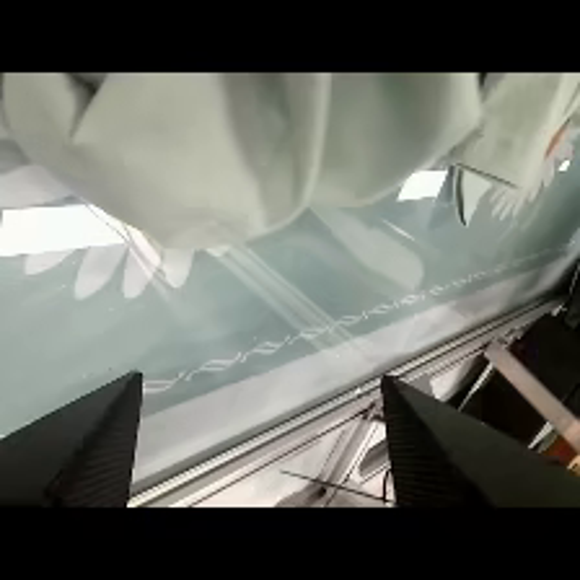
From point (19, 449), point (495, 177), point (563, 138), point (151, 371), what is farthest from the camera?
point (563, 138)

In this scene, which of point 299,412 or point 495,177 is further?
point 299,412

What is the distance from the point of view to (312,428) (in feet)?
1.302

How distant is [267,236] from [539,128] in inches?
5.51

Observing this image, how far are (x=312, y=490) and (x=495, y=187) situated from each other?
0.272 m

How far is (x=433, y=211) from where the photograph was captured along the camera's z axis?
35.6 cm

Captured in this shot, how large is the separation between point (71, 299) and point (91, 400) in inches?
4.24

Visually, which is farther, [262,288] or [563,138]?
[563,138]

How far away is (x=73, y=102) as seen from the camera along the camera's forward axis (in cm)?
15.3

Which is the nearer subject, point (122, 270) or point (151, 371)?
point (122, 270)

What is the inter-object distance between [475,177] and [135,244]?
0.234m

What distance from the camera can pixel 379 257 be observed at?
343mm

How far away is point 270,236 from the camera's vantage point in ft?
0.855

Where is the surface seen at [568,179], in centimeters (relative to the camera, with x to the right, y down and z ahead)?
(23.7, -9.5, 49.4)

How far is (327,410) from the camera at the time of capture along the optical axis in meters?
0.415

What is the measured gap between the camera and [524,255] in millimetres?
531

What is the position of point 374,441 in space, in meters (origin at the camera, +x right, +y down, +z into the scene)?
(0.081, 0.111, 0.487)

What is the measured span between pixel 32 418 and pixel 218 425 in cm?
12.2

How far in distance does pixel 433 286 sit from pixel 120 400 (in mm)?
350

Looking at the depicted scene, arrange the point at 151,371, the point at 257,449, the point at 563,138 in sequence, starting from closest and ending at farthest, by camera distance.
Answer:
1. the point at 151,371
2. the point at 257,449
3. the point at 563,138

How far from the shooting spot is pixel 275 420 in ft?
1.238

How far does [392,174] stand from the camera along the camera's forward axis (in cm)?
19.4

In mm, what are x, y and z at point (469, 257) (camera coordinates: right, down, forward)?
(142, -30, 442)
